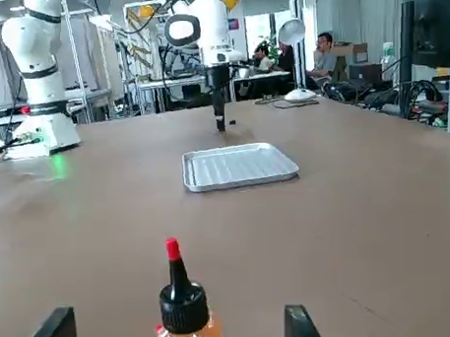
Operator: How much higher or lower than the tool line is the orange bottle, as seen by the wrist camera?
Robot: A correction of 21 mm down.
Operator: From the fingertips, how far forward (along the gripper axis) is the orange bottle?
Robot: The orange bottle: 21 mm.
Operator: how much to nudge the hand left or right for the orange bottle
Robot: Roughly 2 mm right for the orange bottle.
